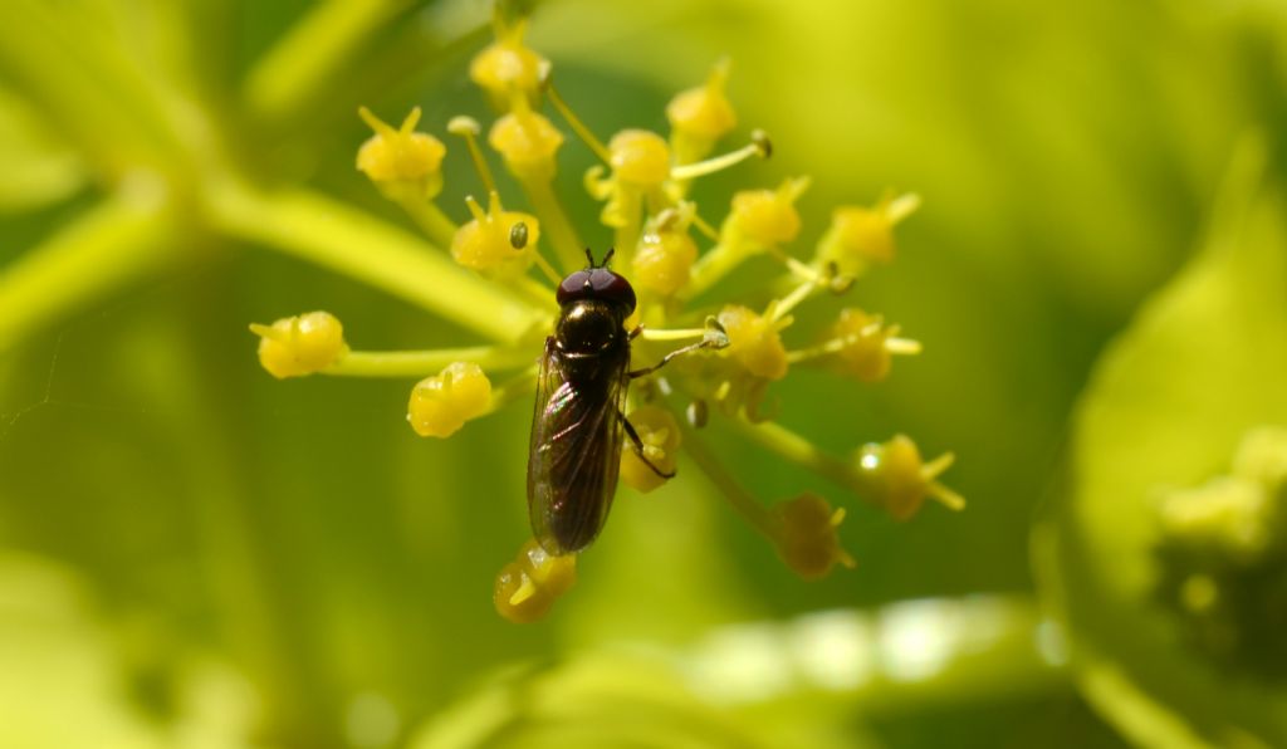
- Estimate how far from the lens the fly is.
A) 2.8in
B) 4.9in
- A
- Estimate how far from the lens the green stem seen at [371, 256] is.
A) 4.5in
B) 3.1in
C) 2.1in
- B
- Estimate how far from the lens the yellow flower seen at [655, 311] is.
A) 1.4in
B) 2.7in
- B
- Estimate how far from the lens the surface at [138, 432] is.
A) 1.3in
B) 0.8in
C) 2.1in
D) 3.5in
- D
- Estimate how far from the lens the flower bud seen at [904, 478] is.
A) 1.6in
B) 5.0in
C) 2.8in
D) 8.7in
- C
- Estimate how far from the lens the surface at [289, 625] is.
A) 2.2in
B) 3.4in
- B
